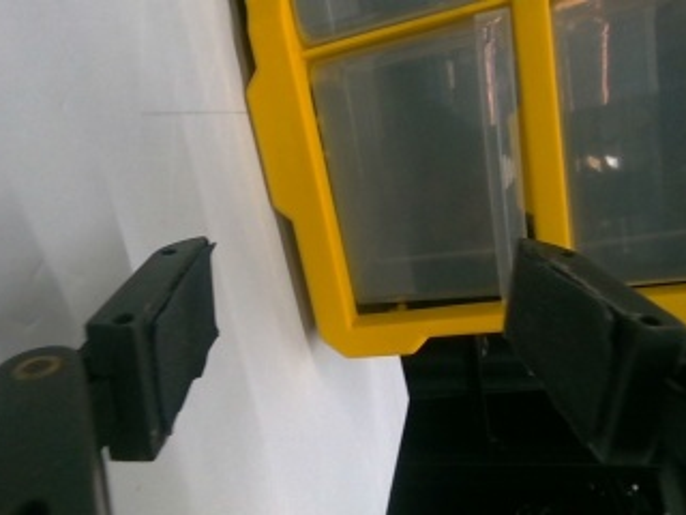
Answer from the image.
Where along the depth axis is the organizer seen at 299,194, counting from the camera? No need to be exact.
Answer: 20 cm
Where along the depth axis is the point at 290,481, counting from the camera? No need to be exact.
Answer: 19 cm
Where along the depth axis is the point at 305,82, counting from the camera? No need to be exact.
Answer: 20 cm
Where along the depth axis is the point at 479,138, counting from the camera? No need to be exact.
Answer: 19 cm
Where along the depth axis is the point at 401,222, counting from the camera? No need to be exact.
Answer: 21 cm
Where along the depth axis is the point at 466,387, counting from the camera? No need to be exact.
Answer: 126 cm
